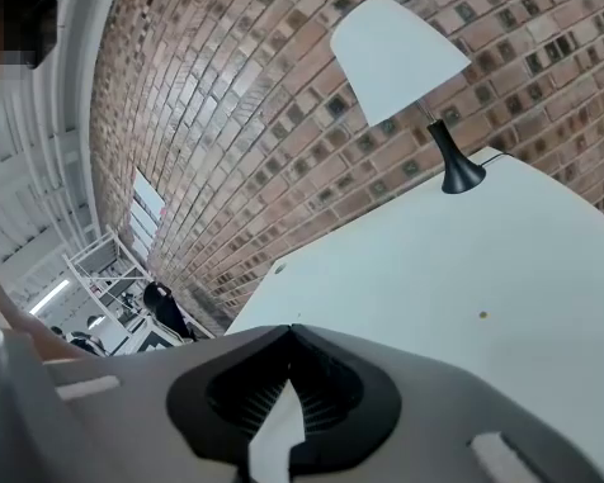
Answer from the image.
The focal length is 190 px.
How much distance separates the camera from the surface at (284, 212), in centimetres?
67.4 cm
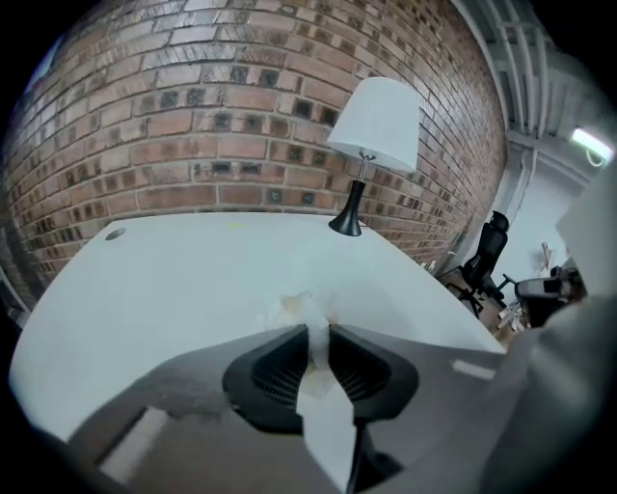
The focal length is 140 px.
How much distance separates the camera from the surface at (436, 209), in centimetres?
73.4 cm
